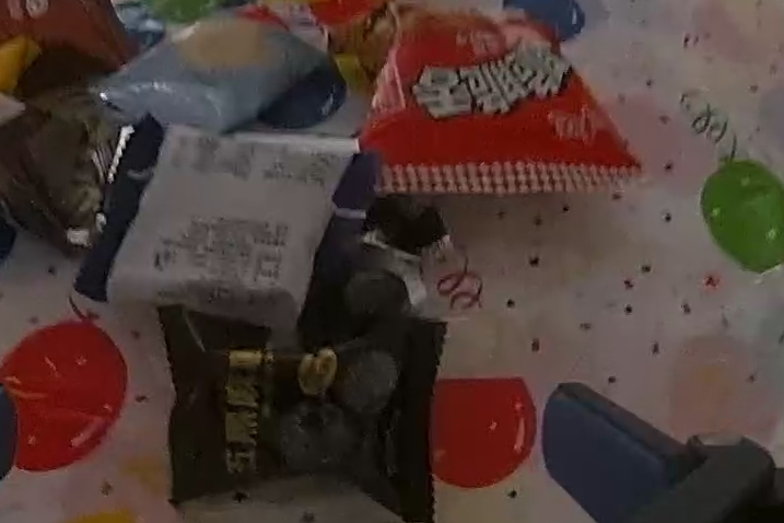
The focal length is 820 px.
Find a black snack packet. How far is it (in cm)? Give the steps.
Position in the image: (346, 410)
Endpoints: (174, 405), (429, 421)
Size in pixels = sqrt((429 - 174)^2 + (421 - 405)^2) = 256 px
True size: about 6.9 cm
Distance = focal length * true size / size in pixels = 820 * 6.9 / 256 = 22.1 cm
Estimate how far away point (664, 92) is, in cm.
32.4
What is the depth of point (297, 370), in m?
0.207
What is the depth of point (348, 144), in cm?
27.7
